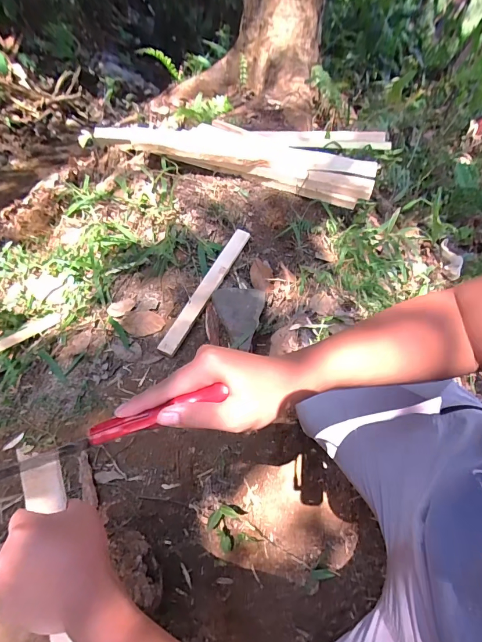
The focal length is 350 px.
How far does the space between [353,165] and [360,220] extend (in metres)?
0.192

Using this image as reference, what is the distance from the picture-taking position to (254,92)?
5.211ft

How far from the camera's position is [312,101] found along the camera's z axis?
4.716ft

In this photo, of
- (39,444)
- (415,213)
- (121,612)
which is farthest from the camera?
(415,213)

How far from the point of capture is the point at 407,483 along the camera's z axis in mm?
489

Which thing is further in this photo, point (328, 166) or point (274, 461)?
point (328, 166)

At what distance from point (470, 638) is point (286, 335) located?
605 millimetres

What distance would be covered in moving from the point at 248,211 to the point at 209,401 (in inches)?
30.70

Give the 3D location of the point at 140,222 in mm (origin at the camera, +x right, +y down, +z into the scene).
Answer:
(-279, -274, 973)

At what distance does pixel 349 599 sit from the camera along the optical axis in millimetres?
659

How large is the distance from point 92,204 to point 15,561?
92.5 cm

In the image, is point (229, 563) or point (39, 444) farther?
point (39, 444)

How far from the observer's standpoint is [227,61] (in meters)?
1.755

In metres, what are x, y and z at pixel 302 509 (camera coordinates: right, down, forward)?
(0.124, 0.378, 0.704)

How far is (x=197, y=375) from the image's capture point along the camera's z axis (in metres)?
0.316

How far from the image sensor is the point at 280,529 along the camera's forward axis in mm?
662

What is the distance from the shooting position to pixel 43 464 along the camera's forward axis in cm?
40.3

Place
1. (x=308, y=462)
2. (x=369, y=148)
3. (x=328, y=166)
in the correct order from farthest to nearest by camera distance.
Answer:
(x=369, y=148) → (x=328, y=166) → (x=308, y=462)

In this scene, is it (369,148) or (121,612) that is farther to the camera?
(369,148)

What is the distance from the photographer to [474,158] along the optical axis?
6.875 ft

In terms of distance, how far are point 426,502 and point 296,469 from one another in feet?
1.123

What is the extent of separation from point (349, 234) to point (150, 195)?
55.7 centimetres

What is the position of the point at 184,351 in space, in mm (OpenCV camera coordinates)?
(-126, 68, 789)
